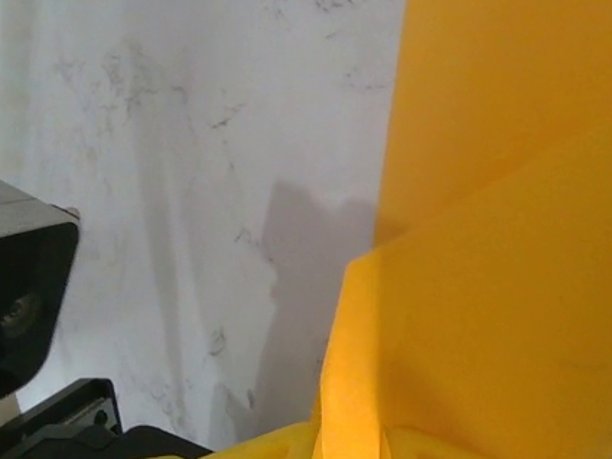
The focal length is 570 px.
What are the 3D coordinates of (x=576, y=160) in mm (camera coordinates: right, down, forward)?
(30, -8, 62)

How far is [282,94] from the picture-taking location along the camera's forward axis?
6.12 inches

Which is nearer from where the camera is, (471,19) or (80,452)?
(471,19)

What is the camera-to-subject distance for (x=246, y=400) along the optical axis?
0.166m

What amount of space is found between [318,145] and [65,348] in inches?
11.76

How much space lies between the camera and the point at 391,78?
0.388ft

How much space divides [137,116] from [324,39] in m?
0.148

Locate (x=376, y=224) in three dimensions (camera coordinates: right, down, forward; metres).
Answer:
(0.015, -0.001, 0.119)

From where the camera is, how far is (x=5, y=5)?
1.972 feet

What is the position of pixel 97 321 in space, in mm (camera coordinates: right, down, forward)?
(-110, 49, 309)

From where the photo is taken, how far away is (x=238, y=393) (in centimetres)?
17.1

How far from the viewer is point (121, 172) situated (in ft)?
0.920

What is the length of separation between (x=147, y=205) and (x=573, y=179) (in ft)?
0.683

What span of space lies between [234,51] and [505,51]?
11.4cm

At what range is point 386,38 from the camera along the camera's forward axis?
120 millimetres

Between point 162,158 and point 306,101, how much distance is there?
0.348 feet

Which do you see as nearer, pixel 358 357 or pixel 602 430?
pixel 602 430

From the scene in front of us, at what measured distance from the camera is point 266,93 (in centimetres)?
16.3

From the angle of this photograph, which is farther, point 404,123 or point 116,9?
point 116,9

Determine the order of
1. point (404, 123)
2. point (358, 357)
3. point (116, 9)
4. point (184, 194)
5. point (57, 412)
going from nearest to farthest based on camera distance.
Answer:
point (358, 357) < point (404, 123) < point (57, 412) < point (184, 194) < point (116, 9)

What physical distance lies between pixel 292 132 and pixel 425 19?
5.4cm

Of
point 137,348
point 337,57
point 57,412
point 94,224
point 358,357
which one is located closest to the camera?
point 358,357

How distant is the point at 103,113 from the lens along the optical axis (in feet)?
1.035
